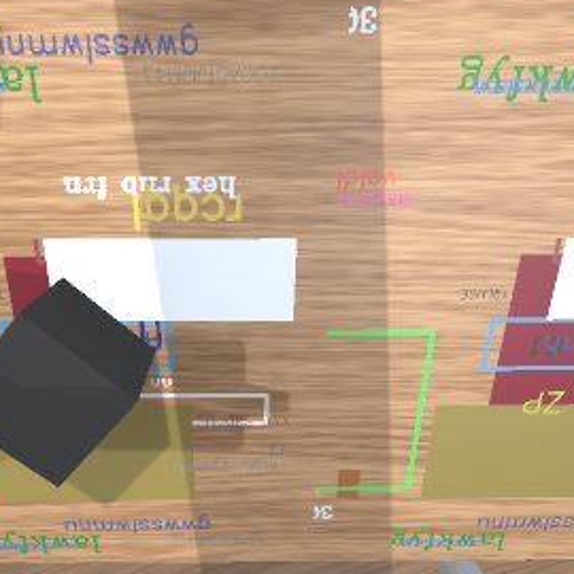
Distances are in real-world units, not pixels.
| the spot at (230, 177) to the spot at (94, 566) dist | 6.2 inches. |
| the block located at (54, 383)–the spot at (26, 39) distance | 3.6 inches. |
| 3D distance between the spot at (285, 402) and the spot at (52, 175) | 4.0 inches. |
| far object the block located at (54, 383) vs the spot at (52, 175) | The spot at (52, 175). |
